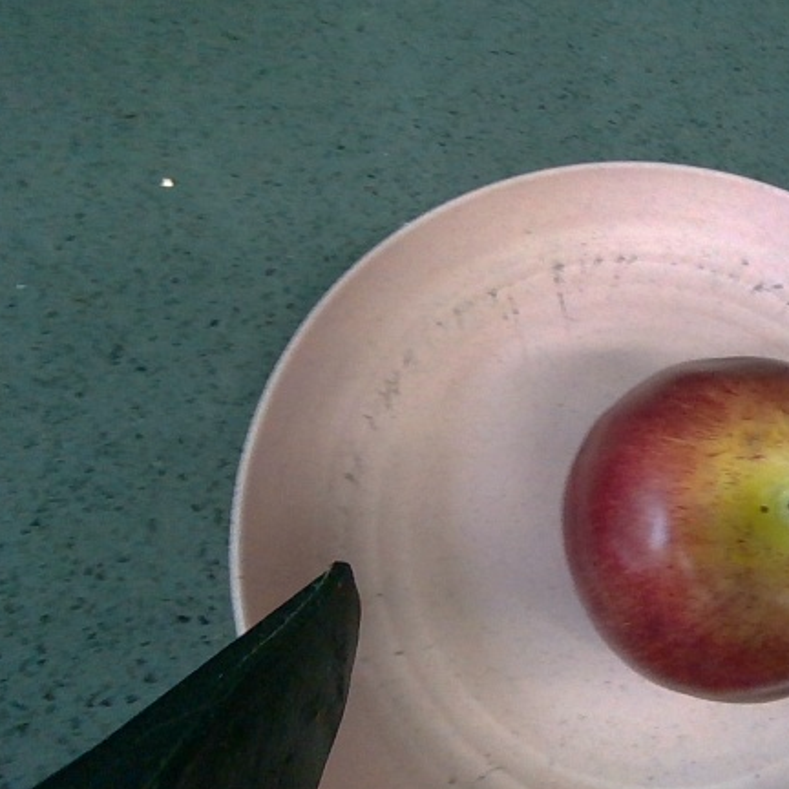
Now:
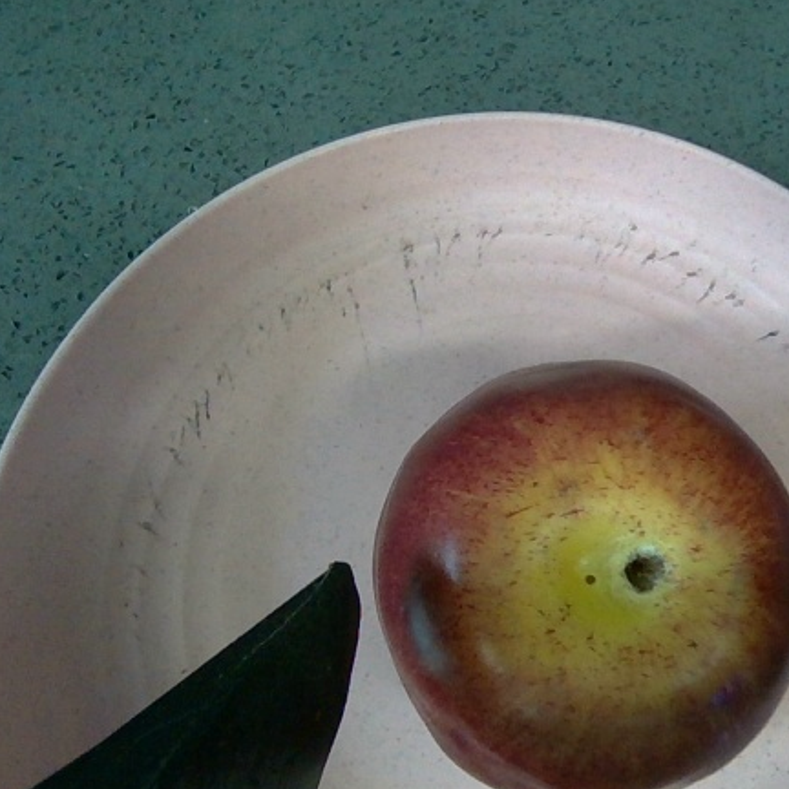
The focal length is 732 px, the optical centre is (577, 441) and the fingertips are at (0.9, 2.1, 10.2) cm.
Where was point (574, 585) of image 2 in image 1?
[754, 511]
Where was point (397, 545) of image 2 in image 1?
[615, 478]
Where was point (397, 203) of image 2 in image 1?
[553, 230]
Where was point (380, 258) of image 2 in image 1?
[536, 274]
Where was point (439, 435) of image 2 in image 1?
[641, 402]
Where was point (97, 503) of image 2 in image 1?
[316, 454]
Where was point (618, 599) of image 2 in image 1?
[785, 524]
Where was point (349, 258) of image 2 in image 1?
[512, 272]
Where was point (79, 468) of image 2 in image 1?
[306, 425]
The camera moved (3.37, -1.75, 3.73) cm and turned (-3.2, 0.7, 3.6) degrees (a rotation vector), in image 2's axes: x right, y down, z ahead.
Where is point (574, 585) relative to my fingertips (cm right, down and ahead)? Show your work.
Same point in image 1: (754, 511)
Lens distortion: small
With the camera's turn undone = (754, 511) rotated by (3.2, -0.7, -3.6) degrees = (747, 459)
Disparity in x = 747 - 574 = 173 px
Pixels from centre = 747 - 577 = 170 px
Depth = (focal length × move right - pixels from centre × move ahead) / disparity = (732 × 3.37 - 170 × 3.73) / 173 = (2466.84 - 634.1) / 173 = 1832.74 / 173 = 10.6 cm
Right of the camera = (x - centre x) × depth / focal length = (574 - 577) × 10.6 / 732 = 0.0 cm
Down from the camera = (y - centre y) × depth / focal length = (585 - 441) × 10.6 / 732 = 2.1 cm
From the fingertips = (right, down, depth) - fingertips = (0.0, 2.1, 10.6) - (0.9, 2.1, 10.2) = (-0.9, 0.0, 0.4) cm
Is that point where the fingertips would close? yes
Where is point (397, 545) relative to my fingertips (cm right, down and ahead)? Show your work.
Same point in image 1: (615, 478)
Lens distortion: small
With the camera's turn undone = (615, 478) rotated by (3.2, -0.7, -3.6) degrees = (607, 435)
Disparity in x = 607 - 397 = 210 px
Pixels from centre = 607 - 577 = 30 px
Depth = (focal length × move right - pixels from centre × move ahead) / disparity = (732 × 3.37 - 30 × 3.73) / 210 = (2466.84 - 111.9) / 210 = 2354.94 / 210 = 11.2 cm
Right of the camera = (x - centre x) × depth / focal length = (397 - 577) × 11.2 / 732 = -2.8 cm
Down from the camera = (y - centre y) × depth / focal length = (545 - 441) × 11.2 / 732 = 1.6 cm
From the fingertips = (right, down, depth) - fingertips = (-2.8, 1.6, 11.2) - (0.9, 2.1, 10.2) = (-3.7, -0.5, 1.0) cm
Is that point where the fingertips would close? maybe
